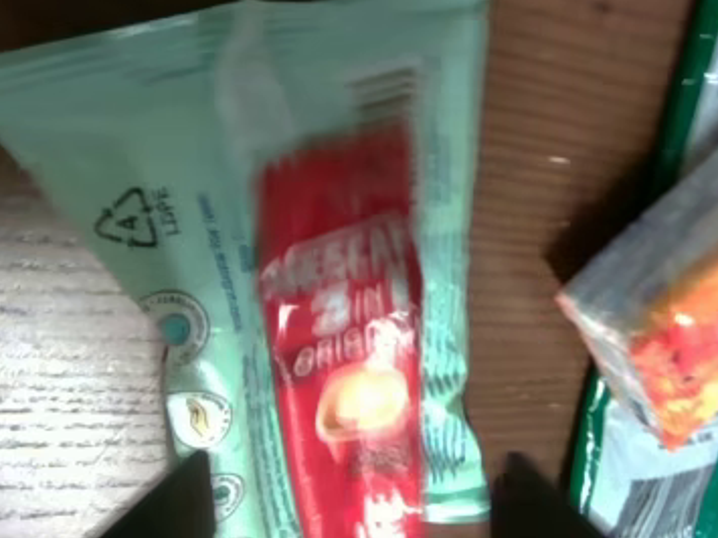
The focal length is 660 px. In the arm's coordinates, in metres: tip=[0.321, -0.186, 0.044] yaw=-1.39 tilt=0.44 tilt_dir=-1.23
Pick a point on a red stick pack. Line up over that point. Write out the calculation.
Red stick pack: pixel (336, 247)
Spot straight below the gripper: (285, 399)
Offset right in the image: about 0.010 m
Offset up in the image: about 0.027 m
Image right, in the arm's axes = (cos(yaw), sin(yaw)) = (cos(-1.39), sin(-1.39)) = (0.180, -0.984)
Image up, in the arm's axes = (-sin(yaw), cos(yaw)) = (0.984, 0.180)
Move = offset right * image right + offset up * image up = 0.010 * (0.180, -0.984) + 0.027 * (0.984, 0.180) = (0.028, -0.005) m
Goal = tip + move = (0.321, -0.186) + (0.028, -0.005) = (0.349, -0.191) m
Distance to move = sqrt(0.028^2 + (-0.005)^2) = 0.028 m
Lined up before the move (within 0.02 m)? 0.028 >= 0.02, so no
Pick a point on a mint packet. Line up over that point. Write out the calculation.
Mint packet: pixel (94, 102)
Spot straight below the gripper: (285, 399)
Offset right in the image: about -0.024 m
Offset up in the image: about 0.051 m
Image right, in the arm's axes = (cos(yaw), sin(yaw)) = (cos(-1.39), sin(-1.39)) = (0.180, -0.984)
Image up, in the arm's axes = (-sin(yaw), cos(yaw)) = (0.984, 0.180)
Move = offset right * image right + offset up * image up = -0.024 * (0.180, -0.984) + 0.051 * (0.984, 0.180) = (0.046, 0.033) m
Goal = tip + move = (0.321, -0.186) + (0.046, 0.033) = (0.367, -0.153) m
Distance to move = sqrt(0.046^2 + 0.033^2) = 0.057 m
Lined up before the move (within 0.02 m)? 0.057 >= 0.02, so no
